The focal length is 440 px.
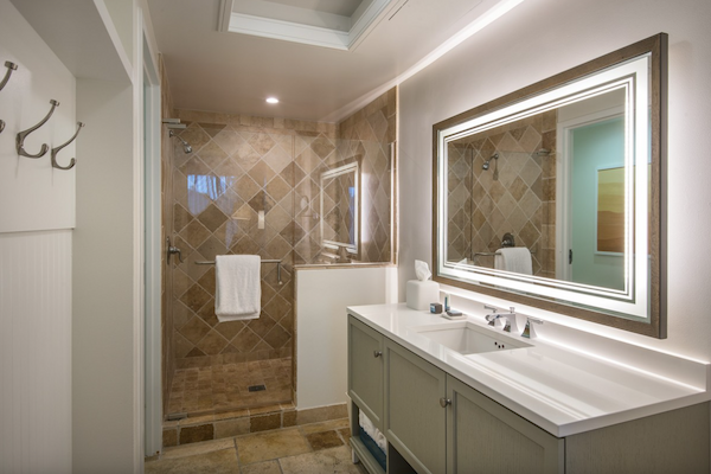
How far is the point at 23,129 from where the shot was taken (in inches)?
39.8

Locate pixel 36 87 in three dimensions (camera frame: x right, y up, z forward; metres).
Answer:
(-0.78, 0.36, 1.07)

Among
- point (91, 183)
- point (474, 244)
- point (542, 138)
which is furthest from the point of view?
point (474, 244)

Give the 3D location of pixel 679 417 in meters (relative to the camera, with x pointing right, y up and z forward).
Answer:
(0.88, -0.49, 1.19)

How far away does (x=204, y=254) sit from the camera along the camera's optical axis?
113 inches

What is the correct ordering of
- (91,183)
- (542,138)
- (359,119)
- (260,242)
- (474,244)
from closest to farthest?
(91,183), (542,138), (474,244), (260,242), (359,119)

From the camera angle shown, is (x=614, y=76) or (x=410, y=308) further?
(x=410, y=308)

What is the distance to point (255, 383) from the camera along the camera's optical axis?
314 cm

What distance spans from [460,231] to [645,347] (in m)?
1.11

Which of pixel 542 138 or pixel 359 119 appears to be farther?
pixel 359 119

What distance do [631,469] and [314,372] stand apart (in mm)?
1999

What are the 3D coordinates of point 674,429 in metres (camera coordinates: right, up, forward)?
(0.86, -0.52, 1.19)

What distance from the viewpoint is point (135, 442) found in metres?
1.52

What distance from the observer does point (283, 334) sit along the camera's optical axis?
367 cm

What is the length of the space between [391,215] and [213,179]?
3.96ft

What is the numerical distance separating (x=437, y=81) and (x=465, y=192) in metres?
0.70

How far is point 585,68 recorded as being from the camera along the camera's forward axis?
156 cm

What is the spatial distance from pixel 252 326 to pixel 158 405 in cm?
120

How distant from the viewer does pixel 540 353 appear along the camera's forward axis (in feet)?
5.23

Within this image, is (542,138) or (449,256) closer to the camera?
(542,138)

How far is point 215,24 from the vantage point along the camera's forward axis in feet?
7.19

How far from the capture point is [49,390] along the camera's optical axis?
4.14 ft

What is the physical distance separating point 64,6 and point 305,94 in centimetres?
251
